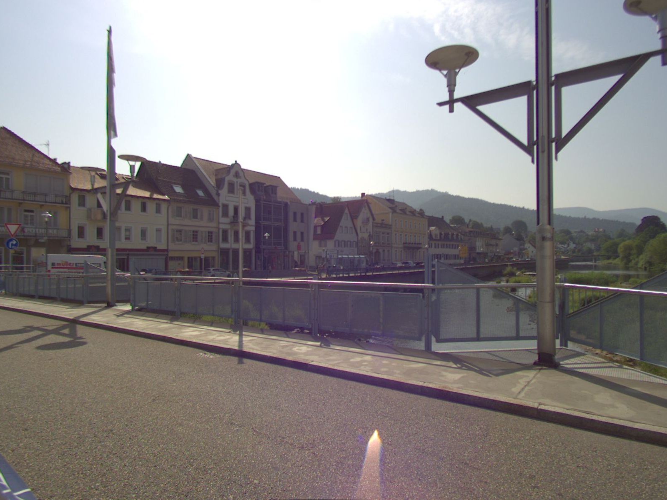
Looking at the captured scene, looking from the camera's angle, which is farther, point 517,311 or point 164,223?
point 164,223

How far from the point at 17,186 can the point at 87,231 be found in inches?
283

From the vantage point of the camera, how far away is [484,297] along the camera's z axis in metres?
6.51

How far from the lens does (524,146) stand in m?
5.80

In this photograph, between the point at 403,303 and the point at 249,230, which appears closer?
the point at 403,303

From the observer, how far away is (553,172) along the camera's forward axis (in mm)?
5538

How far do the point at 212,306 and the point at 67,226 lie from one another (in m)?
38.4

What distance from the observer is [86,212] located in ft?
136

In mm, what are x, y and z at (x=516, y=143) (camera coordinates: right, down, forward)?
(2484, -1416, 5768)

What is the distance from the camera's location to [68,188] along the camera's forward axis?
40163 millimetres

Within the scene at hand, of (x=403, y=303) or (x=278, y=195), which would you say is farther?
(x=278, y=195)

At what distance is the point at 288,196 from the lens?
236 ft

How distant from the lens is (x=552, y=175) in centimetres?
553

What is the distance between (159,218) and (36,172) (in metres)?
13.2

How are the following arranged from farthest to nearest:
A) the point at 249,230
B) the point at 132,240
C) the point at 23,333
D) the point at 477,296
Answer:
1. the point at 249,230
2. the point at 132,240
3. the point at 23,333
4. the point at 477,296

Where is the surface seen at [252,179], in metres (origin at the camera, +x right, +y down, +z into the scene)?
(-13.40, -11.26, 68.15)

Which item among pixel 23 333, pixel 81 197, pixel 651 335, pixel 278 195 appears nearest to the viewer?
pixel 651 335

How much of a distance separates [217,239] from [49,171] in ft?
70.4

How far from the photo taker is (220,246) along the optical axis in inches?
2214

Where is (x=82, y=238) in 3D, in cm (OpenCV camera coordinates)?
(-3014, -130, 4871)

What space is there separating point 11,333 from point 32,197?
115 feet

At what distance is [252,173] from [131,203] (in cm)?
2742

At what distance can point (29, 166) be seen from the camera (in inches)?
1459
